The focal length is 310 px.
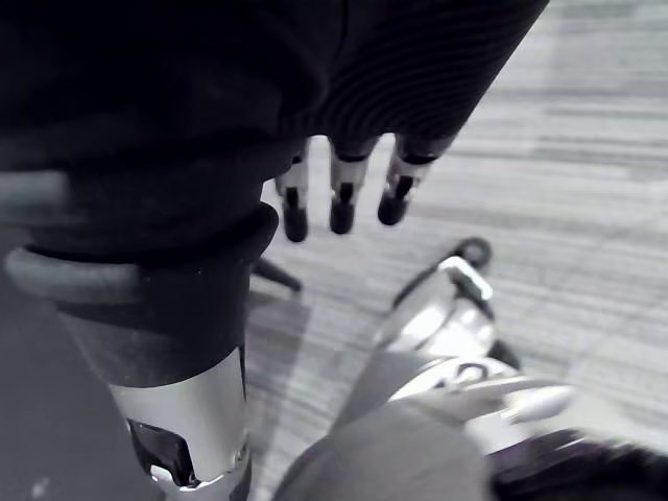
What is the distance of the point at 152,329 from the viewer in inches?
2.84

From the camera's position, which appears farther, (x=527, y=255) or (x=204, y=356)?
(x=527, y=255)

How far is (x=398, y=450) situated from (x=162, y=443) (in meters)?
0.099

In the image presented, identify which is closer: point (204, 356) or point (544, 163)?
point (204, 356)

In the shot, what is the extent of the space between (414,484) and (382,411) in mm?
44

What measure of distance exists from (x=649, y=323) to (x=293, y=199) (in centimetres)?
59.2

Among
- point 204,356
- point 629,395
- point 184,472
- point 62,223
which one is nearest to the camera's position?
point 62,223

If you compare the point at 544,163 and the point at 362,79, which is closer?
the point at 362,79

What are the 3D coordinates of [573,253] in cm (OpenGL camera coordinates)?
(39.7, 1.6, -50.2)

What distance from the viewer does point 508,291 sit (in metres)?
0.524

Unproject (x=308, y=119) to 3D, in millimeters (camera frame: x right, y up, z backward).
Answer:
(-4, 29, -63)

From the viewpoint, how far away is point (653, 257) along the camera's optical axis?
464 millimetres

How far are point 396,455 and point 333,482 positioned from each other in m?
0.030

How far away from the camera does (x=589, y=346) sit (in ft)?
1.566

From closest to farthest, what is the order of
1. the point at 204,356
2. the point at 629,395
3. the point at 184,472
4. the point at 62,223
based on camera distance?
the point at 62,223
the point at 204,356
the point at 184,472
the point at 629,395

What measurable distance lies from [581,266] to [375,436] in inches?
20.48

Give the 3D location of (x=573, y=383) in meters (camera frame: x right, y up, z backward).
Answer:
(0.376, -0.183, -0.474)

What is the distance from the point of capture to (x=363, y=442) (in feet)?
0.496

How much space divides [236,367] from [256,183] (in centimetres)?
6.3

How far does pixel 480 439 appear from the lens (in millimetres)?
147

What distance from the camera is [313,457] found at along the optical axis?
0.153m

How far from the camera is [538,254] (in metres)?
0.517

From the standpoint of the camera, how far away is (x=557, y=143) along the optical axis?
53.0 cm
